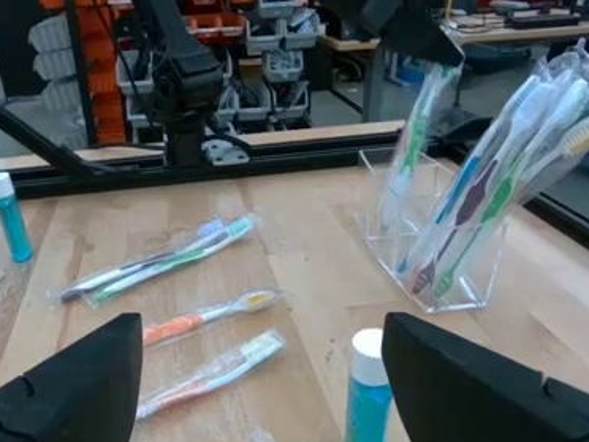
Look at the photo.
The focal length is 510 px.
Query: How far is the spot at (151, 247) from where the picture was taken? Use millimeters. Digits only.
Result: 521
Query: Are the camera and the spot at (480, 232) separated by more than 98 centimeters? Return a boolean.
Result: false
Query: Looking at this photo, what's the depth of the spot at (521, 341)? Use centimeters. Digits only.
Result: 41.0
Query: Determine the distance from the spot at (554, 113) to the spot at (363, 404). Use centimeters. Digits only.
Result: 23.4
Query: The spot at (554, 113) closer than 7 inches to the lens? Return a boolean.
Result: false
